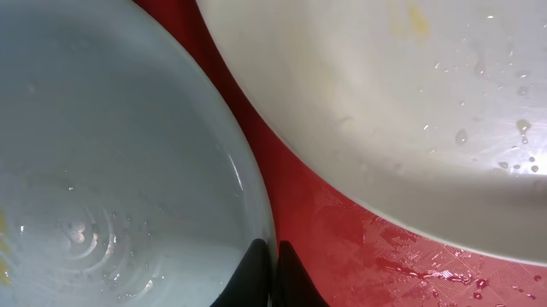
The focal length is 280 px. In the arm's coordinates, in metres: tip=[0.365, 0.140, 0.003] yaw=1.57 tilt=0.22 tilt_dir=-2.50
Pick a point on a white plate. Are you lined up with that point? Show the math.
White plate: pixel (385, 102)
Going straight down, the gripper lands at: (274, 238)
Offset right in the image ~ 0.034 m
Offset up in the image ~ 0.051 m
Image right, in the arm's axes = (cos(yaw), sin(yaw)) = (cos(1.57), sin(1.57)) = (0.001, 1.000)
Image up, in the arm's axes = (-sin(yaw), cos(yaw)) = (-1.000, 0.001)
Move = offset right * image right + offset up * image up = 0.034 * (0.001, 1.000) + 0.051 * (-1.000, 0.001) = (-0.051, 0.034) m
Goal = tip + move = (0.365, 0.140) + (-0.051, 0.034) = (0.314, 0.174) m
Distance to move = sqrt((-0.051)**2 + 0.034**2) = 0.061 m
Lined up (within 0.02 m)? 0.061 >= 0.02, so no
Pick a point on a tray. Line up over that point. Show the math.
Tray: pixel (342, 230)
Going straight down, the gripper lands at: (274, 238)
Offset right in the image ~ 0.024 m
Offset up in the image ~ 0.005 m
Image right, in the arm's axes = (cos(yaw), sin(yaw)) = (cos(1.57), sin(1.57)) = (0.001, 1.000)
Image up, in the arm's axes = (-sin(yaw), cos(yaw)) = (-1.000, 0.001)
Move = offset right * image right + offset up * image up = 0.024 * (0.001, 1.000) + 0.005 * (-1.000, 0.001) = (-0.005, 0.024) m
Goal = tip + move = (0.365, 0.140) + (-0.005, 0.024) = (0.360, 0.164) m
Distance to move = sqrt((-0.005)**2 + 0.024**2) = 0.025 m
Already lined up (within 0.02 m)? 0.025 >= 0.02, so no
